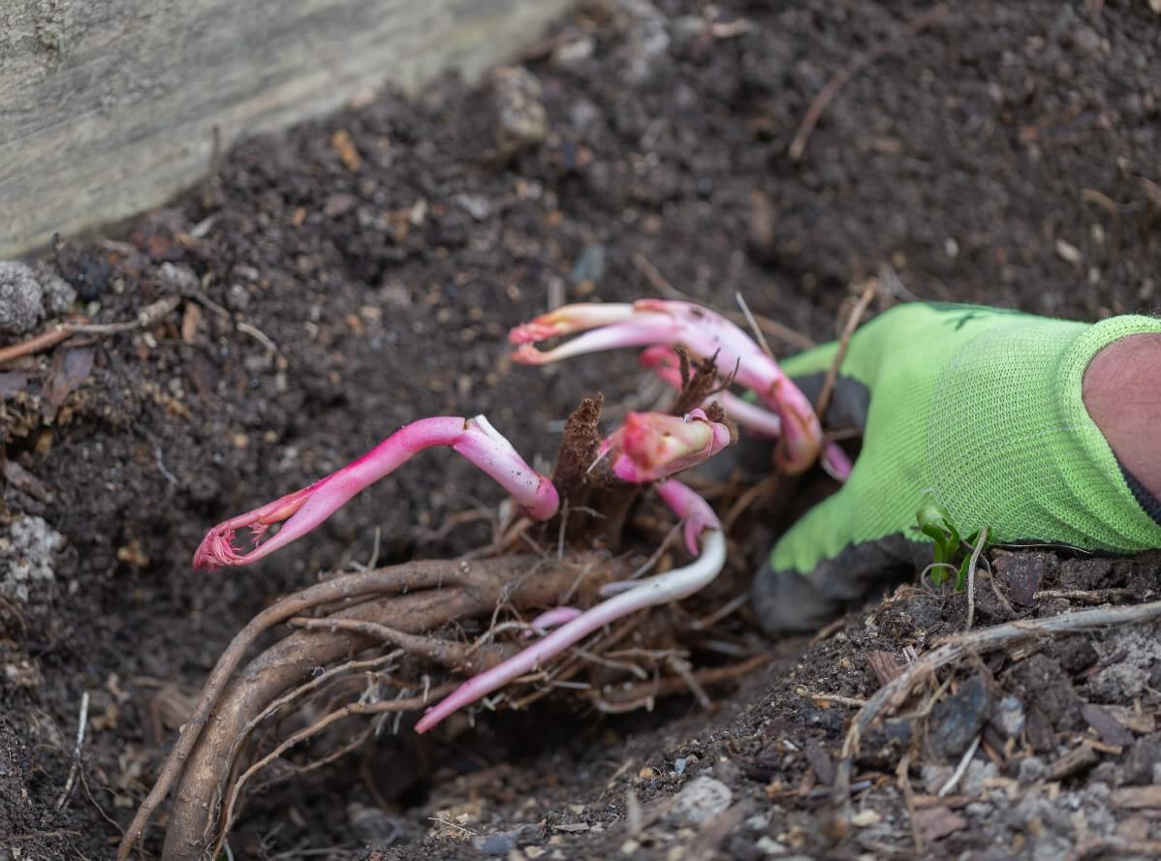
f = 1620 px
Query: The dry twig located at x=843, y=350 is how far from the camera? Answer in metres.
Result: about 0.662 metres
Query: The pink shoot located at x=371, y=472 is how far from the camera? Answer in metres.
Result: about 0.563 metres
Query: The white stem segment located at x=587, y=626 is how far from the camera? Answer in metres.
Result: about 0.611 metres
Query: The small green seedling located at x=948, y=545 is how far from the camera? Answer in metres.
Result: about 0.552 metres
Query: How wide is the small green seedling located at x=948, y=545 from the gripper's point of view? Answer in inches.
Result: about 0.7 inches
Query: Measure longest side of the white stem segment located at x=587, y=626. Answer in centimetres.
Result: about 13.4 centimetres
